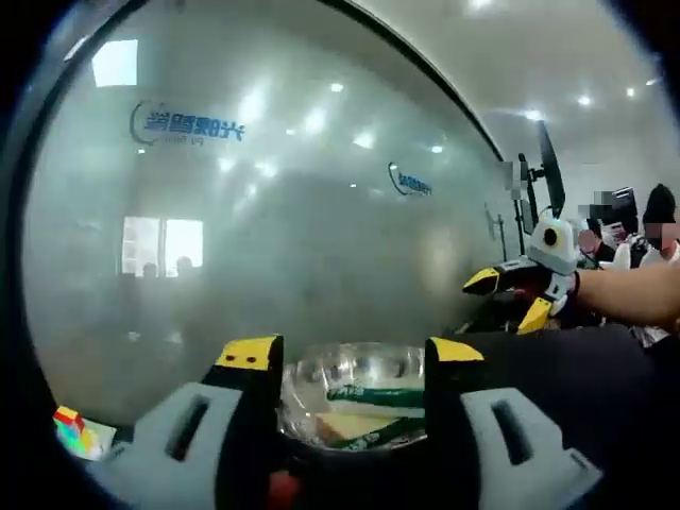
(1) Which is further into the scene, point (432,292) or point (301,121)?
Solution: point (432,292)
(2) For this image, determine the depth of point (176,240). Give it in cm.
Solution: approx. 26.1 cm
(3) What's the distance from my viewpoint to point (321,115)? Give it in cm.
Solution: approx. 46.1 cm
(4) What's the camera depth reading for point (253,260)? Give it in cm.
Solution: approx. 33.6 cm
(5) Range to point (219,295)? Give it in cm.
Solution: approx. 29.4 cm
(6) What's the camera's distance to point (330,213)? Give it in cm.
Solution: approx. 44.2 cm
